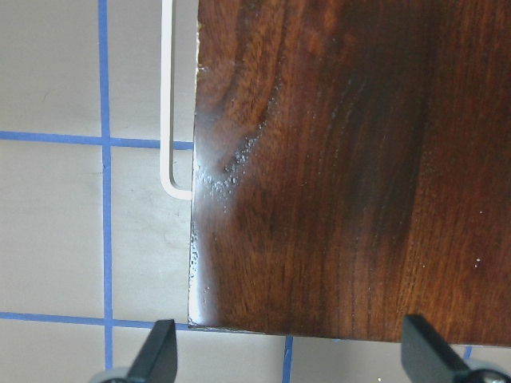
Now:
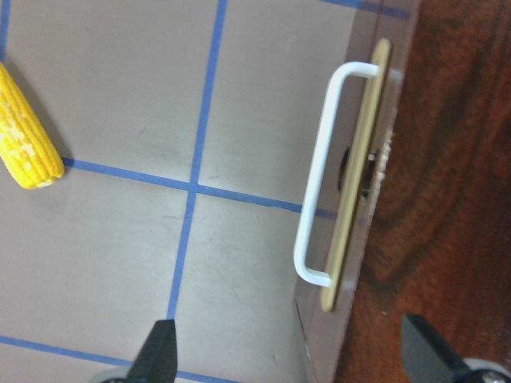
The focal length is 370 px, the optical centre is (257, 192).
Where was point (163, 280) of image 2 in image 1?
[94, 236]
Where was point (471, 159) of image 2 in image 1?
[281, 40]
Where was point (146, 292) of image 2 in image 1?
[80, 249]
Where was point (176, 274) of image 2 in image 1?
[105, 229]
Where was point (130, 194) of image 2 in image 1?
[47, 156]
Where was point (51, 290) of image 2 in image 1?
out of view
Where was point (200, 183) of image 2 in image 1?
[111, 135]
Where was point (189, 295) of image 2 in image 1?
[121, 247]
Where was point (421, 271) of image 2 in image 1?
[254, 160]
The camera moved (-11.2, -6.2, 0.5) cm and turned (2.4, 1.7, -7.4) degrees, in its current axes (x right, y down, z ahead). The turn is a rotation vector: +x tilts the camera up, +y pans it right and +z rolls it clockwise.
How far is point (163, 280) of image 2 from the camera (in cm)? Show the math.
In image 1: (94, 236)
Lens distortion: small
With the camera's turn undone = (94, 236) rotated by (-2.4, -1.7, 7.4) degrees = (75, 230)
Disparity in x = 75 - 163 = -88 px
Pixels from centre = 75 - 257 = -182 px
Depth = (focal length * move right - pixels from centre * move ahead) / disparity = (370 * (-11.2) - (-182) * 0.5) / (-88) = (-4144 - (-91)) / (-88) = -4053 / (-88) = 46.1 cm
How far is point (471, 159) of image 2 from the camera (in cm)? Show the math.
In image 1: (281, 40)
Lens distortion: small
With the camera's turn undone = (281, 40) rotated by (-2.4, -1.7, 7.4) degrees = (288, 62)
Disparity in x = 288 - 471 = -183 px
Pixels from centre = 288 - 257 = 31 px
Depth = (focal length * move right - pixels from centre * move ahead) / disparity = (370 * (-11.2) - 31 * 0.5) / (-183) = (-4144 - 15.5) / (-183) = -4159.5 / (-183) = 22.7 cm
